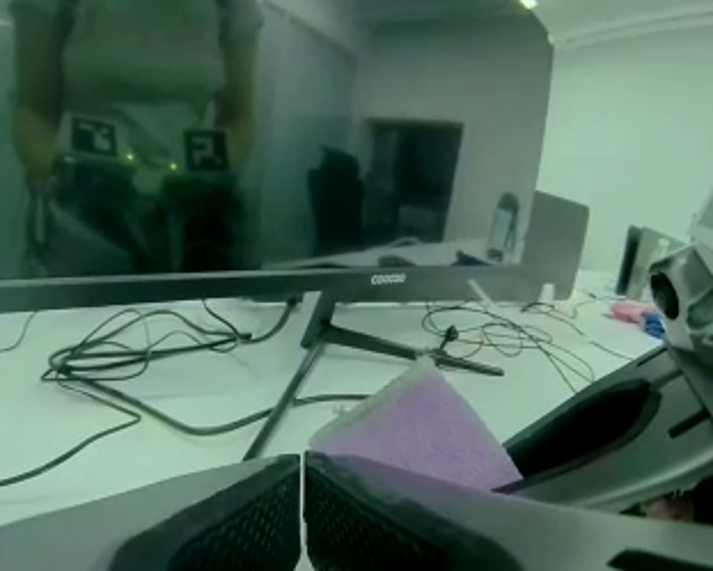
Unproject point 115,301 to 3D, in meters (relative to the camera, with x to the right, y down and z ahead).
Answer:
(-0.131, 0.009, 0.161)

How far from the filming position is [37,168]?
0.117 m

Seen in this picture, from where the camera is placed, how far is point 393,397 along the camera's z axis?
4.97 inches

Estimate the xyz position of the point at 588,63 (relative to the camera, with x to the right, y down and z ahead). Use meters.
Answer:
(2.332, -2.116, 2.822)

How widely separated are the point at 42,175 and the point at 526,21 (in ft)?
1.750

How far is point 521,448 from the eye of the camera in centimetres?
13.5

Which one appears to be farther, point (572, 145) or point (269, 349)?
point (572, 145)

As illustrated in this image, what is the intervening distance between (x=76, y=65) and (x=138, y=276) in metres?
0.115

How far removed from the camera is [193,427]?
21.8cm

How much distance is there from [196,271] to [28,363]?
0.750ft

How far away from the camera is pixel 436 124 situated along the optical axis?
0.306 metres

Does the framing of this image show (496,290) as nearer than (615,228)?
Yes

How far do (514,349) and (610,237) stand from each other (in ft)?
10.477

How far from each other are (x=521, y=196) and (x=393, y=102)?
28.7 centimetres

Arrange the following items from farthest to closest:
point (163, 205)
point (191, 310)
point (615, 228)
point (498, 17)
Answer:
point (615, 228), point (191, 310), point (498, 17), point (163, 205)

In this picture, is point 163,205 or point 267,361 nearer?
point 163,205

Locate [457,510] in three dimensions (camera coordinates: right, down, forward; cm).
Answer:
(2.5, 5.1, 7.3)

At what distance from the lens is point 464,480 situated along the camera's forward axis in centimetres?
11.6

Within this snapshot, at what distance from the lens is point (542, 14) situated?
9.760 feet

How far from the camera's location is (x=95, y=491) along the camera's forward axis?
0.478 ft

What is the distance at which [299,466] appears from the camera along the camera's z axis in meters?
0.101

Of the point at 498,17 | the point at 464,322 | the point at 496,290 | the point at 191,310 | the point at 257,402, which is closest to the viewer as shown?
the point at 257,402

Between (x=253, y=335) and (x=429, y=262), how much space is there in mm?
220
